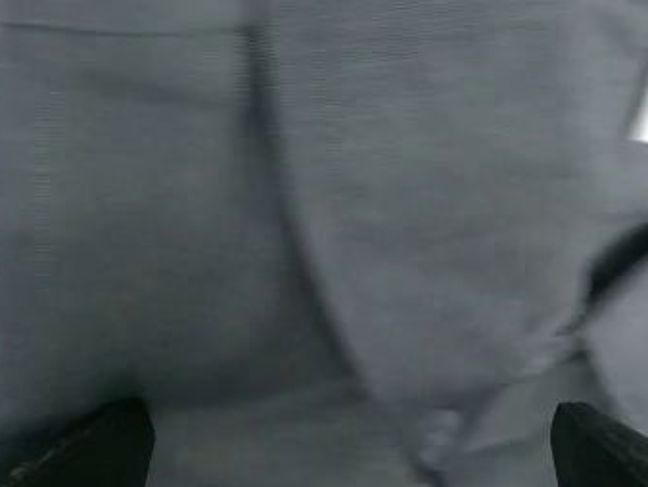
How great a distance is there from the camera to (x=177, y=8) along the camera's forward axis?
0.443 feet

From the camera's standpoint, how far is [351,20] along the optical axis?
14.0cm

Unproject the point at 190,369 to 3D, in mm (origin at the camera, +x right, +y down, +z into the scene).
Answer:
(-25, 24, 143)

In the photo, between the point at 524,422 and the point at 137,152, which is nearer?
the point at 137,152

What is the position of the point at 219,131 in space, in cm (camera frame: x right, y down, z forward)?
(-1.8, -2.0, 13.9)

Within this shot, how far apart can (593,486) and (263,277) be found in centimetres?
7.0

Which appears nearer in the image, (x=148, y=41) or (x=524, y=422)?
(x=148, y=41)

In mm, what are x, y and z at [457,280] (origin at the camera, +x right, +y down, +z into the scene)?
(27, 8, 150)

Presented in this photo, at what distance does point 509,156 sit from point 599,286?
41mm

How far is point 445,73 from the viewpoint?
0.464ft

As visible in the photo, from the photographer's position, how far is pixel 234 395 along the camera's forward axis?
14.9 cm

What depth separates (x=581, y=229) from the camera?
156 mm

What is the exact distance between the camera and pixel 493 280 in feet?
0.498

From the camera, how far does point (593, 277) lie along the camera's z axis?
0.537 ft

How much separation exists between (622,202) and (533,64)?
0.122 ft

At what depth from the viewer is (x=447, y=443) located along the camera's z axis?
15.9cm

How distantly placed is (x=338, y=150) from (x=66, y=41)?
0.159 feet

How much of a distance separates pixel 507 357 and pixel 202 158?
0.075 m

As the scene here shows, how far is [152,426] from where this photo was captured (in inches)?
5.66

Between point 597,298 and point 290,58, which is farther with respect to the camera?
point 597,298

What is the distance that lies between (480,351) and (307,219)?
0.153 ft
